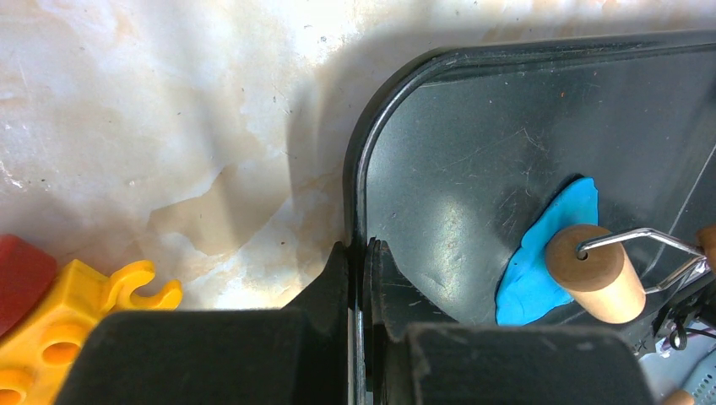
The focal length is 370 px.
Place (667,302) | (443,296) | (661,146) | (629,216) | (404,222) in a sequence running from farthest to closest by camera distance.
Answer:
(667,302) > (629,216) > (661,146) > (443,296) > (404,222)

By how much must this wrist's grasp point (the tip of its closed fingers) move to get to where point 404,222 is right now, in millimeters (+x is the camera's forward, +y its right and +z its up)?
(10, 18, 11)

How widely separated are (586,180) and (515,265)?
64mm

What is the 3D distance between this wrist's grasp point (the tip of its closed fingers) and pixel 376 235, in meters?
0.009

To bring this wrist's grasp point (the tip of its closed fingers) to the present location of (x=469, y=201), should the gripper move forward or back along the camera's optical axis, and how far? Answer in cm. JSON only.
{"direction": "forward", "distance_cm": 2.4}

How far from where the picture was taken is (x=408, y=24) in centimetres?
12.1

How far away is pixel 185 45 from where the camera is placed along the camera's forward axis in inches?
3.72

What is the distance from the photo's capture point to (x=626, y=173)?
0.765 feet

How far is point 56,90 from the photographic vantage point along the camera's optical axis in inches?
3.41

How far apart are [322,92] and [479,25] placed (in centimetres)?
6.5

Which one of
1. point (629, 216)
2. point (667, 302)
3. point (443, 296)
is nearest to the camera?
point (443, 296)

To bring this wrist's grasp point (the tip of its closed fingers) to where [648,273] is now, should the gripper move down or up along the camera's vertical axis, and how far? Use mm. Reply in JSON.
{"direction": "down", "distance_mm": 48}

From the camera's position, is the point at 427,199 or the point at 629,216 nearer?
the point at 427,199

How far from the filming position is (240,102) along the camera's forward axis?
4.22 inches

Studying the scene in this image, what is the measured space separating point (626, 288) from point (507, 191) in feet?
0.30

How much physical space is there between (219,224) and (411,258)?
0.09 meters

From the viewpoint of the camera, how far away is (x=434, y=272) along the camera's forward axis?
0.18 meters

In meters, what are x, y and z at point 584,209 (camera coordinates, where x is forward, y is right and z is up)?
(0.223, 0.136, -0.004)

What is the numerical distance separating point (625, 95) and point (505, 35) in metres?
0.10

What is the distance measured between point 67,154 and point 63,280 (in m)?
0.03

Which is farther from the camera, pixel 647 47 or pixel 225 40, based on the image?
pixel 647 47

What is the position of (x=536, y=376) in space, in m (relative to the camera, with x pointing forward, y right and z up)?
(0.031, 0.015, -0.015)

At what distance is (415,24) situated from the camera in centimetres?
12.2

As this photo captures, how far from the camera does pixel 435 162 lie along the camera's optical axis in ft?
0.50

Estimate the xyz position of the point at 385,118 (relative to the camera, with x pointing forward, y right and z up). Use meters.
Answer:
(0.122, 0.007, 0.028)

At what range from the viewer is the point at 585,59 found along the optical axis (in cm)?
16.5

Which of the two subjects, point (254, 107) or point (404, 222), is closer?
point (254, 107)
